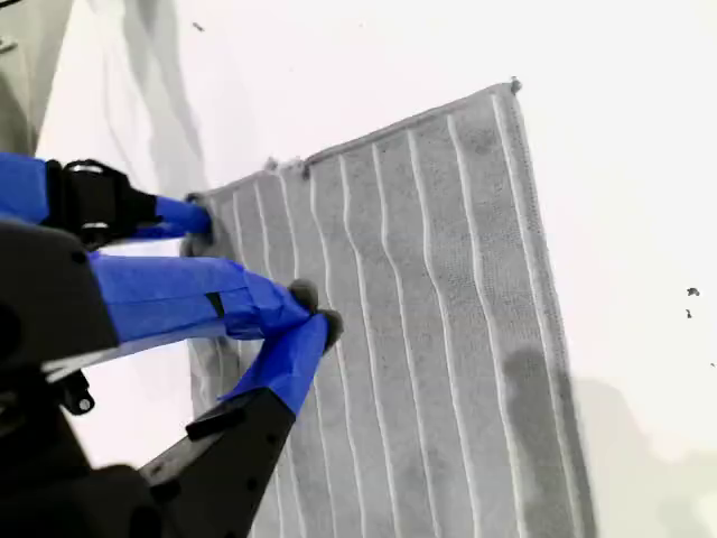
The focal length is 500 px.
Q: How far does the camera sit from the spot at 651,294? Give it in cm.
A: 20.8 cm
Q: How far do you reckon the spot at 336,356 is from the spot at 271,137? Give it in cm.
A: 15.6 cm
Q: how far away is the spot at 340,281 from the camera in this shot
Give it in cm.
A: 31.5 cm
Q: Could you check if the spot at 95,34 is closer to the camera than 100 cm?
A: Yes
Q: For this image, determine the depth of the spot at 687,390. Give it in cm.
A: 20.1 cm
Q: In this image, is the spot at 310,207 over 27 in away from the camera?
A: No
